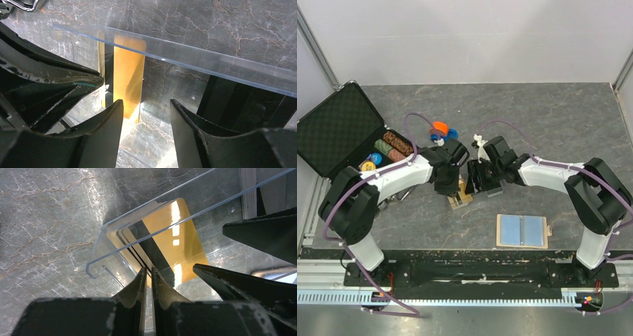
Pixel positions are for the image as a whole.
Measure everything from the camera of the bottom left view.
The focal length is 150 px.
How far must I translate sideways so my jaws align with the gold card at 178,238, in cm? The sideways correction needed to align the end effector with the gold card at 178,238 is 2.6 cm right.
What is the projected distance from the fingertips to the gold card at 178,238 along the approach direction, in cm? The along-axis distance from the fingertips to the gold card at 178,238 works out to 1.3 cm.
